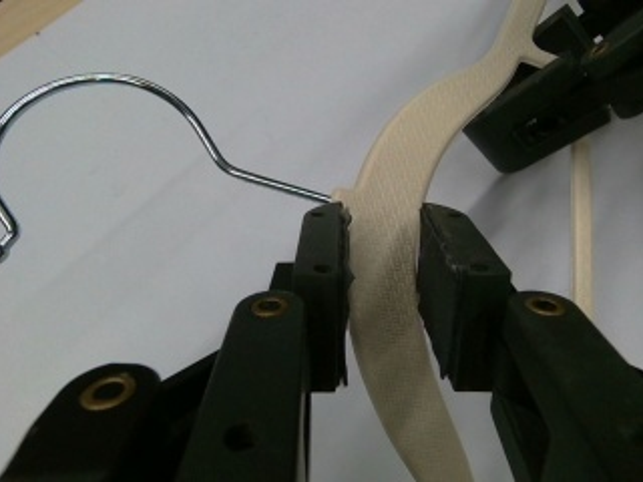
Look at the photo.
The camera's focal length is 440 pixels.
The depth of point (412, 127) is 10.9 cm.
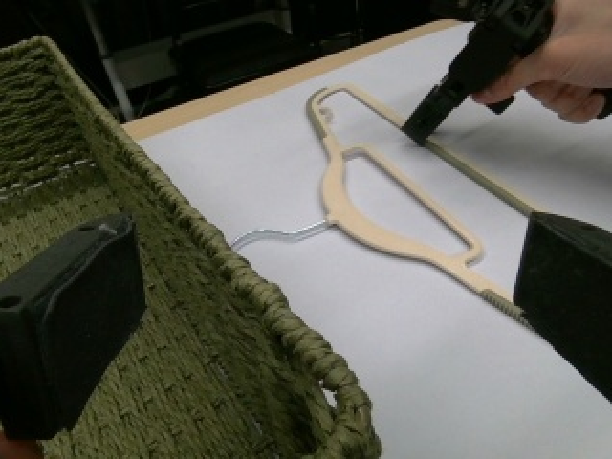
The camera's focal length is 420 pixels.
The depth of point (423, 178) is 33.7 cm.
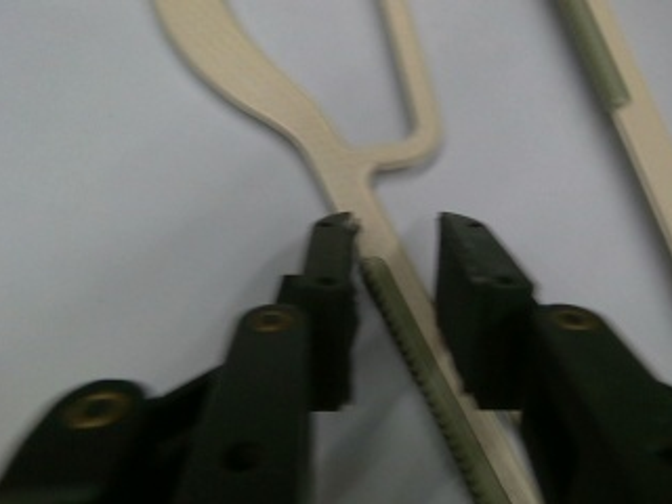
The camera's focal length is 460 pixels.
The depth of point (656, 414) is 5.1 cm.
